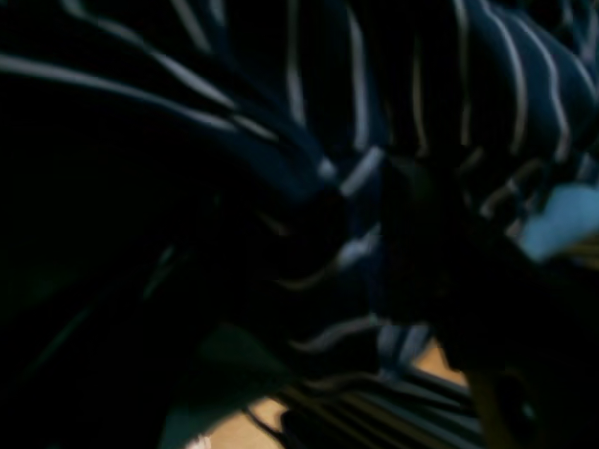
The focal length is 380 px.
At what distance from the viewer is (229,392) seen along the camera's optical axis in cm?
14.4

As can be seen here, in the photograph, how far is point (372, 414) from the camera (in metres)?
0.285

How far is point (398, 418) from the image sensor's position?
0.270 m

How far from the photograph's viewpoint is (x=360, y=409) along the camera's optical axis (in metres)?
0.294

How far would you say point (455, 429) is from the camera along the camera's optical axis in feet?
0.806

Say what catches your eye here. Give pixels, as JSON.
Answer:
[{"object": "striped cloth", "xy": [473, 91]}]

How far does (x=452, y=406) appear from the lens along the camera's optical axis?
26.0 centimetres

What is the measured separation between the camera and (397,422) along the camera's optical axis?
0.883ft

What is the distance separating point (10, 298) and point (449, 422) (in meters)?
0.256

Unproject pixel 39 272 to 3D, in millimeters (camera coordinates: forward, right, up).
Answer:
(102, -65, -12)

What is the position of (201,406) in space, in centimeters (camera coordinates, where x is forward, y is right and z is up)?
(13.8, -3.4, -6.4)

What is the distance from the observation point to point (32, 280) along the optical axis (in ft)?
0.333
